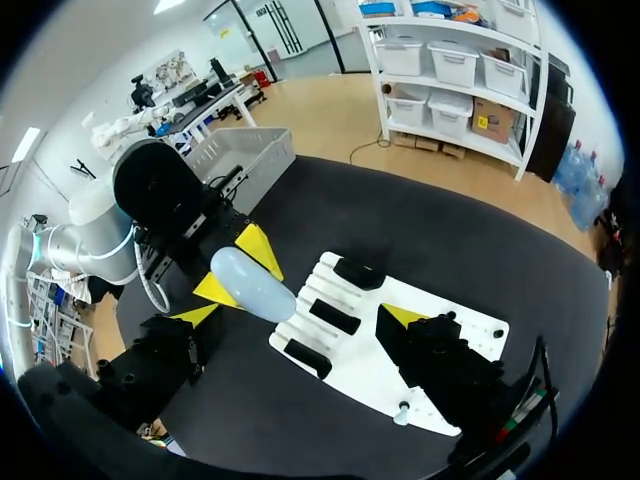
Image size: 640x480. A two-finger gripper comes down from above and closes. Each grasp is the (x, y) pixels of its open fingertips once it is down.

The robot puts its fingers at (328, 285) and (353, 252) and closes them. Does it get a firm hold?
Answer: Yes

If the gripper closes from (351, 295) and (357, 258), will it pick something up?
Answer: Yes

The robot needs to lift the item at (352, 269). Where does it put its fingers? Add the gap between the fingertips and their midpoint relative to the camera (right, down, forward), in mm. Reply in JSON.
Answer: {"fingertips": [[349, 294], [368, 263]], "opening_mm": 48, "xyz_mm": [67, 58, 263]}

